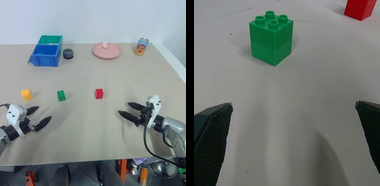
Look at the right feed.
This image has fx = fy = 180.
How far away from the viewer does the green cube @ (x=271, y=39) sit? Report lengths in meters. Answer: 0.163
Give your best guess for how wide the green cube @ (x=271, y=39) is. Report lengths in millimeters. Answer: 42
